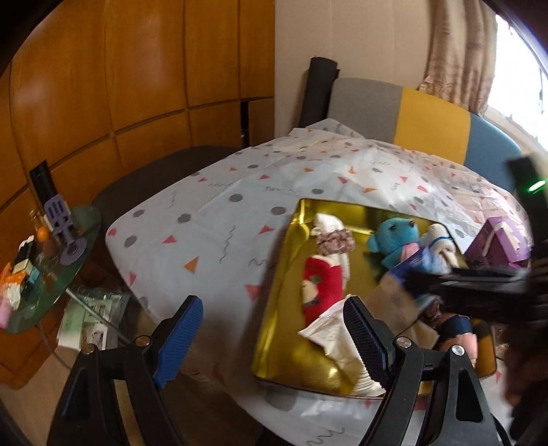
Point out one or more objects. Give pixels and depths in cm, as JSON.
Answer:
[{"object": "scrunchie", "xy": [334, 238], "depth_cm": 26.9}, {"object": "gold tray", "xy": [363, 247], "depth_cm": 31.6}, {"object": "blue plush", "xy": [397, 237], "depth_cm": 25.4}, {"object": "white plastic packet", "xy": [335, 339], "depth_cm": 17.0}, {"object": "red sock", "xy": [321, 277], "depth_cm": 22.6}, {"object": "white plush", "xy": [441, 239], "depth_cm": 21.7}]

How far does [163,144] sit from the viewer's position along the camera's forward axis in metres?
0.778

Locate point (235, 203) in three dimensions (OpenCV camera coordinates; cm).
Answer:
(-7.6, -7.5, 42.7)

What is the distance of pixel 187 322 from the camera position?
0.089m

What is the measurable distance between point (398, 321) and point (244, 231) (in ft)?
0.885

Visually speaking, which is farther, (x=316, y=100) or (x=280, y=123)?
(x=280, y=123)

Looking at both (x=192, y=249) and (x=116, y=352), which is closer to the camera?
(x=116, y=352)

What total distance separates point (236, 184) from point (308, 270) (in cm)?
32.6

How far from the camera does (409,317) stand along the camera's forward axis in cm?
17.5

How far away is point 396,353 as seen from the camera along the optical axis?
0.064m

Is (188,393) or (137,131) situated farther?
(137,131)

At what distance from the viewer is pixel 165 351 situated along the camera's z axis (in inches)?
2.57

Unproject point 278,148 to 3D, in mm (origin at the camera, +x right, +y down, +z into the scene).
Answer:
(24, -339, 734)

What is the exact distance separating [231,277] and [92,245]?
35.4cm

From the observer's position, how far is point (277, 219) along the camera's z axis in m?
0.379

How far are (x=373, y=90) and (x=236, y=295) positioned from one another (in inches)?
44.44

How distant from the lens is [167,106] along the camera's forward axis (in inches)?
27.74

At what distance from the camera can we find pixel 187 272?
283 millimetres
